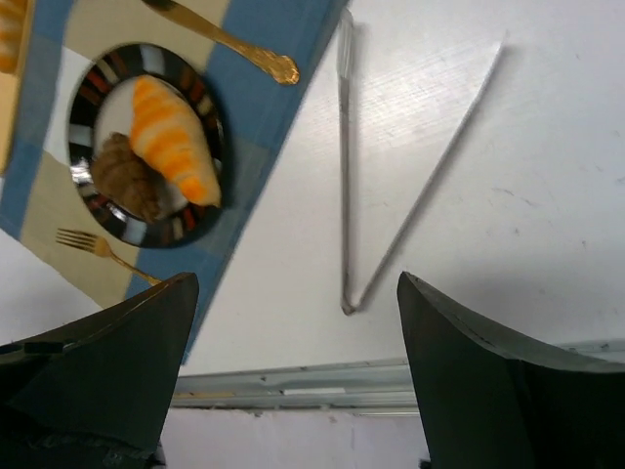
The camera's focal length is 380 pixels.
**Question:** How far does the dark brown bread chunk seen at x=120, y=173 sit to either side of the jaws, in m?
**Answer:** 0.191 meters to the left

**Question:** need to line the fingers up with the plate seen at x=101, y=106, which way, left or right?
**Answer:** Left

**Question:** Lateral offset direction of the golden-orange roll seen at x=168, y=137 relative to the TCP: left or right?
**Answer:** Left

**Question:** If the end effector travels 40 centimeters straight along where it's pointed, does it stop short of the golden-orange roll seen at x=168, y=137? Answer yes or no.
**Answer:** No

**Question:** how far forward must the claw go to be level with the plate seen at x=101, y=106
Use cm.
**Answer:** 31.9 centimeters

